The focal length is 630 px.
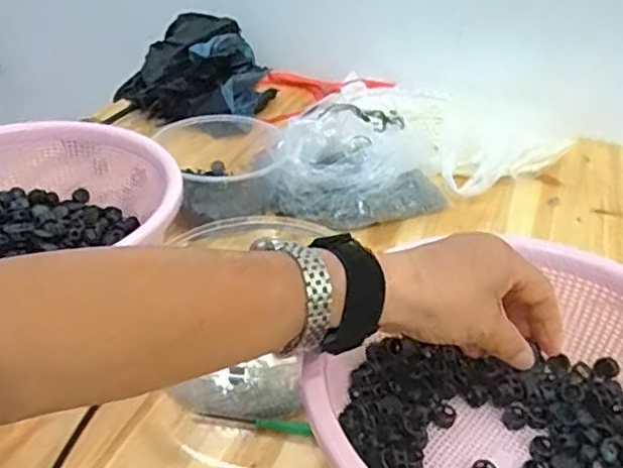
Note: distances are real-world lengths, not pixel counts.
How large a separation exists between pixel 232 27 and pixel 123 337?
746 millimetres

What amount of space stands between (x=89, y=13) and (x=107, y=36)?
0.09 metres

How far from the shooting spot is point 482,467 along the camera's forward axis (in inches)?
17.15

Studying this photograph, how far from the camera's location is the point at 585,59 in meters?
1.57

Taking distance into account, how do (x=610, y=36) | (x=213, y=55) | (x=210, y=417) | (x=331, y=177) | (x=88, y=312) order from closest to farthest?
(x=88, y=312)
(x=210, y=417)
(x=331, y=177)
(x=213, y=55)
(x=610, y=36)

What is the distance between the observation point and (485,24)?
60.48 inches

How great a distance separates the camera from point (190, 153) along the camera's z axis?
881 mm

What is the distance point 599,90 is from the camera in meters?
1.62

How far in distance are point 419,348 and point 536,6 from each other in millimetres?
1257

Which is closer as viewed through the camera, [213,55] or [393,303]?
[393,303]

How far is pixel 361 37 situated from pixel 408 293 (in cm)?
135.0

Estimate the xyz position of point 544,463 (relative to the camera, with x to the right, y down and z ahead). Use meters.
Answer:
(0.162, 0.159, 0.440)

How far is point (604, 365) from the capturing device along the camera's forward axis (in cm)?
49.0

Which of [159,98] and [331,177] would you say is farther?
[159,98]

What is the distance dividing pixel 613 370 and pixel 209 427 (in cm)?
31.2

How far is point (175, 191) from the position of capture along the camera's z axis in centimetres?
55.5

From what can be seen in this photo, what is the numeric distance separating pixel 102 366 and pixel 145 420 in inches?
8.42

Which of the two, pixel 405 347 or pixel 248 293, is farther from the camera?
pixel 405 347

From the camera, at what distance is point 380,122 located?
796 mm

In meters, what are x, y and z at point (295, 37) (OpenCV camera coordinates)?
(-0.039, -0.485, 1.570)

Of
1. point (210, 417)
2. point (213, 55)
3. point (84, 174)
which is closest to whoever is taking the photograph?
point (210, 417)

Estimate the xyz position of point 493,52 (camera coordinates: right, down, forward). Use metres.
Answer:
(0.455, -0.452, 1.586)

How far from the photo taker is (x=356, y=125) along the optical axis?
0.78 m
